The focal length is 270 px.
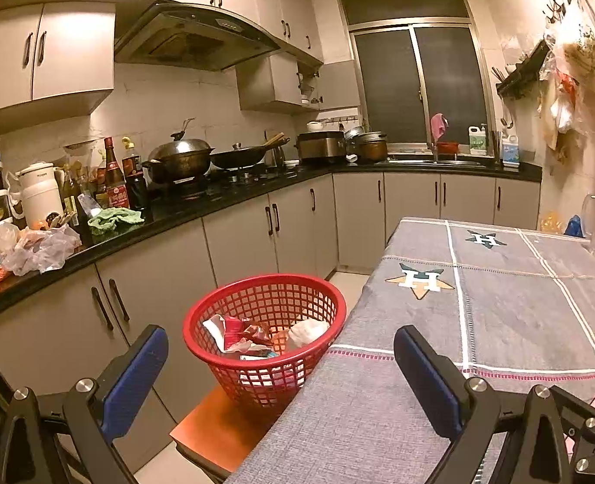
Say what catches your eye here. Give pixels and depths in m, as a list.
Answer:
- worktop (501, 316): 0.253 m
- red basket (266, 333): 0.363 m
- orange-brown seat (219, 429): 0.320 m

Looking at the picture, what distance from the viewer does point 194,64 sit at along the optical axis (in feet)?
4.03

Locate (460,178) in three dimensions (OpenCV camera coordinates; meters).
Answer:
(0.995, -0.386, 1.370)

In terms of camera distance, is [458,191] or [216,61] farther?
[458,191]

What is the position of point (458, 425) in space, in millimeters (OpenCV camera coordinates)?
(48, 52, 53)

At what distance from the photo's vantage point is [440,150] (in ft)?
5.79

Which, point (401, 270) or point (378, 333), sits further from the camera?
point (401, 270)

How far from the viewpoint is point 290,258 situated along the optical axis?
138.0cm

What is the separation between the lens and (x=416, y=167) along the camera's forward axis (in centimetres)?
149.5

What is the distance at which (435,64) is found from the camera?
64.04 inches

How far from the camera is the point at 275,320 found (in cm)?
42.9

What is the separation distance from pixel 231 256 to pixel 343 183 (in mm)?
1052

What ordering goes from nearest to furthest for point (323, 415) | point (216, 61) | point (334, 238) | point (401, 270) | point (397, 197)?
1. point (323, 415)
2. point (401, 270)
3. point (216, 61)
4. point (397, 197)
5. point (334, 238)

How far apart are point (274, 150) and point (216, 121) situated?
0.50 meters

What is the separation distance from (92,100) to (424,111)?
2220 mm

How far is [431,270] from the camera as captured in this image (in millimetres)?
391

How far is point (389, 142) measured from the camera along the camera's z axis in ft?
6.81

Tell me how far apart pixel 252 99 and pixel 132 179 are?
1154 mm
